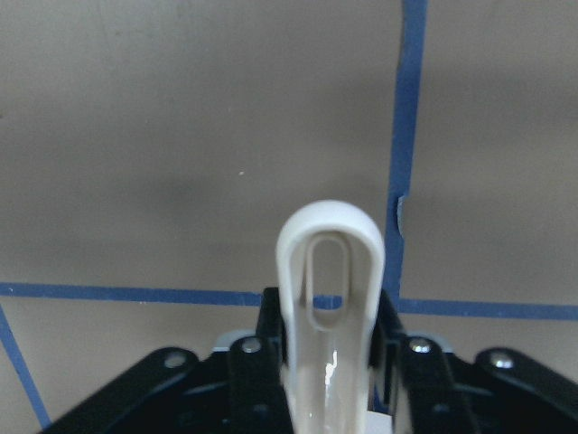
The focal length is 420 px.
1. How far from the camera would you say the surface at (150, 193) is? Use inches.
8.8 inches or so.
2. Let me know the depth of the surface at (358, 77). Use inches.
Maybe 7.4 inches.
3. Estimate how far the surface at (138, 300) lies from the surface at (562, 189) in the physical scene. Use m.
roughly 0.233 meters
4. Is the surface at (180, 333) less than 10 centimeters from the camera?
No
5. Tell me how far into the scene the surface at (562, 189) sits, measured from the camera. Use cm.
It's 19.3 centimeters away.
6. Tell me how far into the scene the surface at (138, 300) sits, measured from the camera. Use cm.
24.9 centimeters, roughly.
